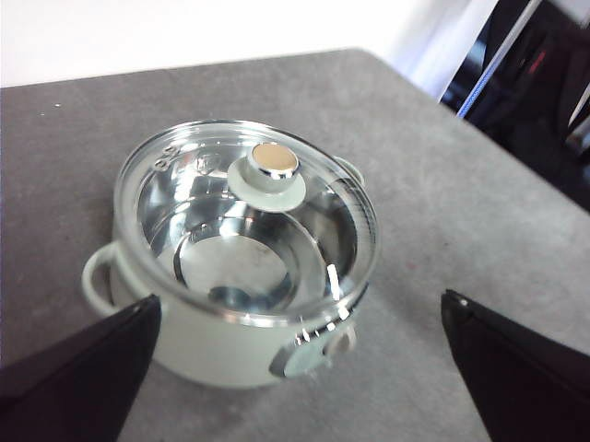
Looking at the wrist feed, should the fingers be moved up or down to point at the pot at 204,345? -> down
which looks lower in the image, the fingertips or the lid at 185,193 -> the fingertips
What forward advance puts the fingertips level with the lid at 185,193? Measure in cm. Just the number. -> 29.5
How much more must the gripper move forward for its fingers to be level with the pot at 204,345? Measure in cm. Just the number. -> 15.9
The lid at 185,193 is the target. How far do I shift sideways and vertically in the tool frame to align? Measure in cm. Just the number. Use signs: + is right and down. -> -11.8, 5.1
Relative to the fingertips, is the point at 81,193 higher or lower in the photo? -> higher
